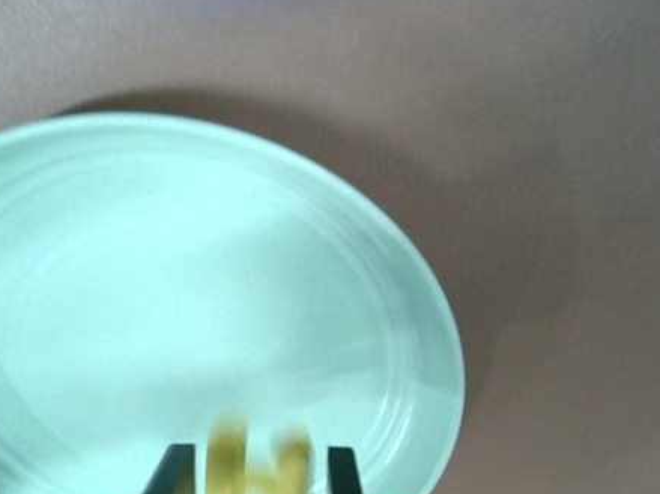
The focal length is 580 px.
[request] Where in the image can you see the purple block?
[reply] not visible
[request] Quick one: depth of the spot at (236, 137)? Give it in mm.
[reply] approx. 148 millimetres
